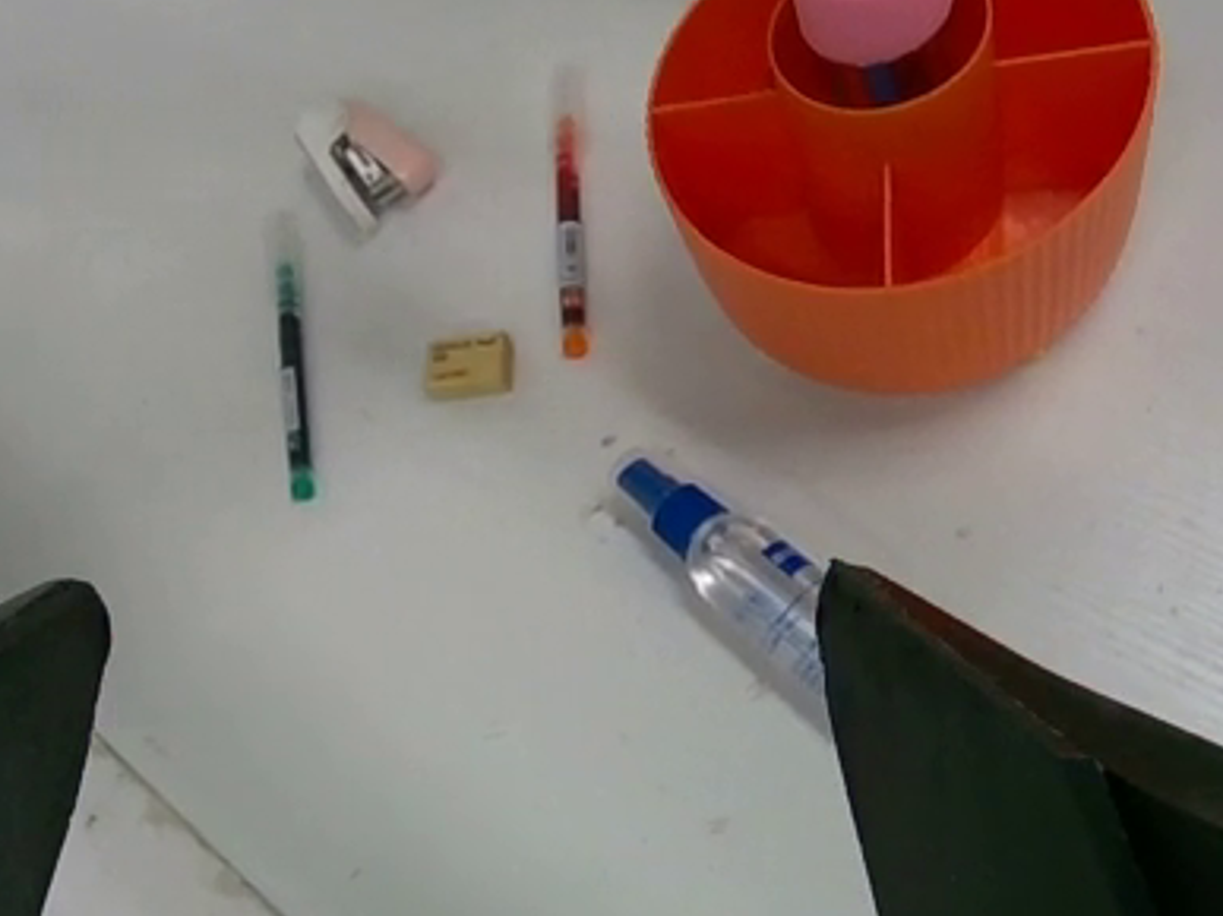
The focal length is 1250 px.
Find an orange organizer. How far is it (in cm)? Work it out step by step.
Pixel: (984, 210)
Opposite edges: (674, 215), (1156, 83)
Size in the image = sqrt((1156 - 674)**2 + (215 - 83)**2) = 500 px
Physical size ~ 14.5 cm
Distance from the camera = focal length * physical size / size in the image = 1250 * 14.5 / 500 = 36.2 cm
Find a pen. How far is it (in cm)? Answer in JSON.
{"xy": [282, 225], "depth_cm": 56.7}
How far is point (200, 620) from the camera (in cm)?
49.9
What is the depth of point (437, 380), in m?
0.494
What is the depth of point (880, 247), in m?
0.397
